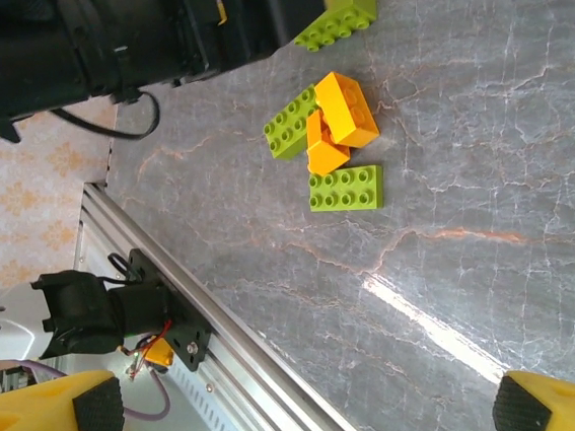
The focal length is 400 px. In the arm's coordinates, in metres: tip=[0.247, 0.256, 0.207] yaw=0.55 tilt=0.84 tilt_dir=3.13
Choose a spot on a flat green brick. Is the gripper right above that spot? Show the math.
Flat green brick: at (347, 188)
Spot straight below the gripper: (528, 289)
Gap right in the picture ≈ -0.123 m
Gap up in the picture ≈ 0.065 m
Picture right, in the arm's axes = (cos(yaw), sin(yaw)) = (cos(0.55), sin(0.55)) = (0.853, 0.523)
Picture up, in the arm's axes = (-sin(yaw), cos(yaw)) = (-0.523, 0.853)
Move = gap right * picture right + gap up * picture up = -0.123 * (0.853, 0.523) + 0.065 * (-0.523, 0.853) = (-0.139, -0.009) m
Goal = tip + move = (0.247, 0.256) + (-0.139, -0.009) = (0.108, 0.247) m
Distance to move = sqrt((-0.139)^2 + (-0.009)^2) = 0.139 m
Lined up (within 0.02 m)? 0.139 >= 0.02, so no
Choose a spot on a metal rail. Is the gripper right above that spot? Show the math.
Metal rail: at (239, 349)
Spot straight below the gripper: (528, 289)
Gap right in the picture ≈ -0.274 m
Gap up in the picture ≈ -0.096 m
Picture right, in the arm's axes = (cos(yaw), sin(yaw)) = (cos(0.55), sin(0.55)) = (0.853, 0.523)
Picture up, in the arm's axes = (-sin(yaw), cos(yaw)) = (-0.523, 0.853)
Move = gap right * picture right + gap up * picture up = -0.274 * (0.853, 0.523) + (-0.096) * (-0.523, 0.853) = (-0.184, -0.225) m
Goal = tip + move = (0.247, 0.256) + (-0.184, -0.225) = (0.063, 0.031) m
Distance to move = sqrt((-0.184)^2 + (-0.225)^2) = 0.291 m
Lined up (within 0.02 m)? 0.291 >= 0.02, so no
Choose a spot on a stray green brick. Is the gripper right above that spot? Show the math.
Stray green brick: at (338, 19)
Spot straight below the gripper: (528, 289)
Gap right in the picture ≈ -0.119 m
Gap up in the picture ≈ 0.184 m
Picture right, in the arm's axes = (cos(yaw), sin(yaw)) = (cos(0.55), sin(0.55)) = (0.853, 0.523)
Picture up, in the arm's axes = (-sin(yaw), cos(yaw)) = (-0.523, 0.853)
Move = gap right * picture right + gap up * picture up = -0.119 * (0.853, 0.523) + 0.184 * (-0.523, 0.853) = (-0.198, 0.095) m
Goal = tip + move = (0.247, 0.256) + (-0.198, 0.095) = (0.049, 0.351) m
Distance to move = sqrt((-0.198)^2 + 0.095^2) = 0.220 m
Lined up (within 0.02 m)? 0.220 >= 0.02, so no
